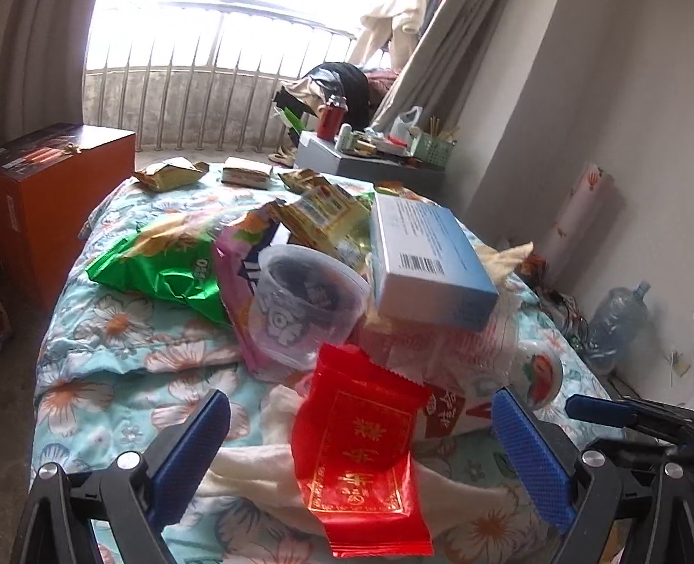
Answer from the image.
- depth to the spot at pixel (x=353, y=373): 0.18m
- the spot at pixel (x=340, y=500) observed depth: 0.13m
- less depth (the spot at pixel (x=385, y=20) vs the spot at pixel (x=401, y=74)): the spot at pixel (x=401, y=74)
- the spot at pixel (x=385, y=20) to the spot at pixel (x=137, y=76) dist: 1.69m
- distance camera to the spot at pixel (x=137, y=76): 1.51m
